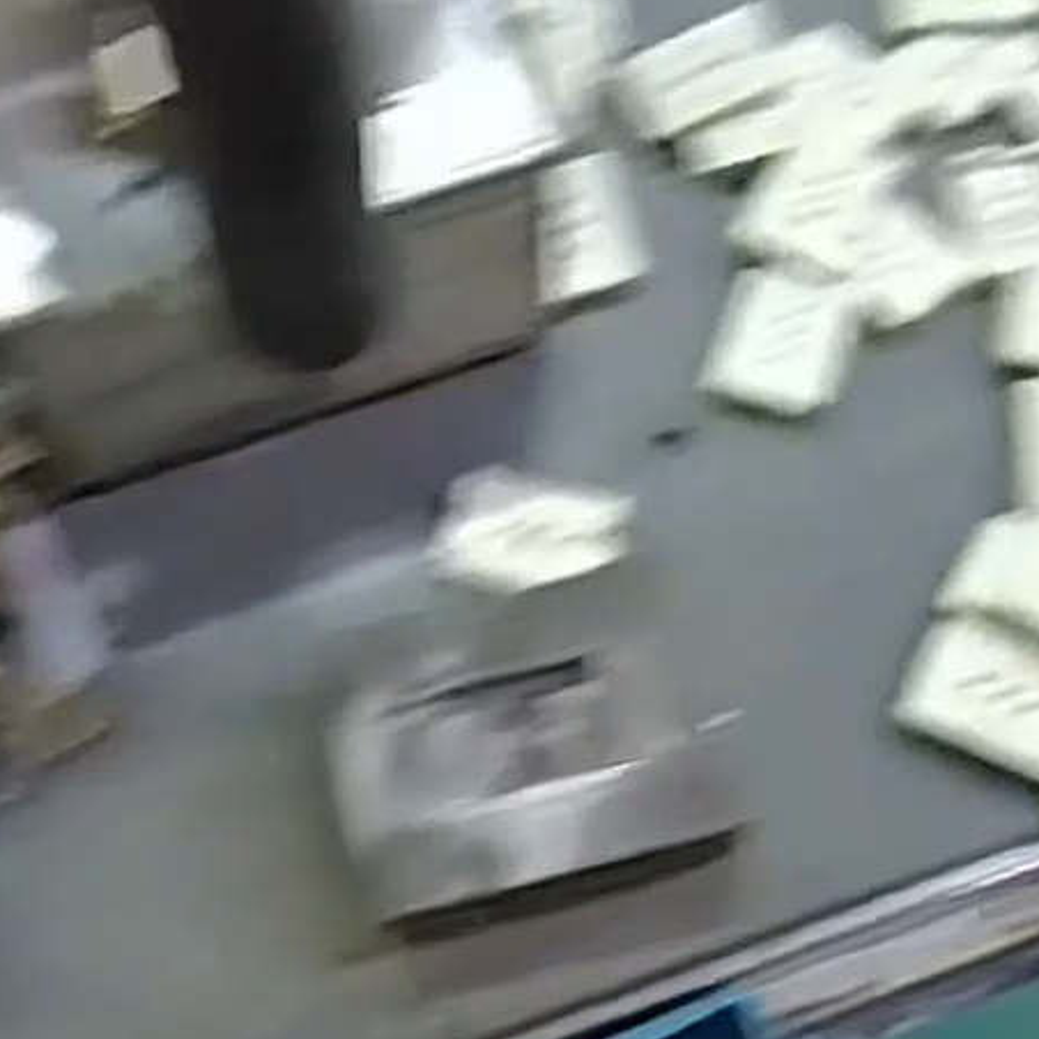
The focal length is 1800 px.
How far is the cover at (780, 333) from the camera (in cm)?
44.6
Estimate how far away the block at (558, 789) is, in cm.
40.5
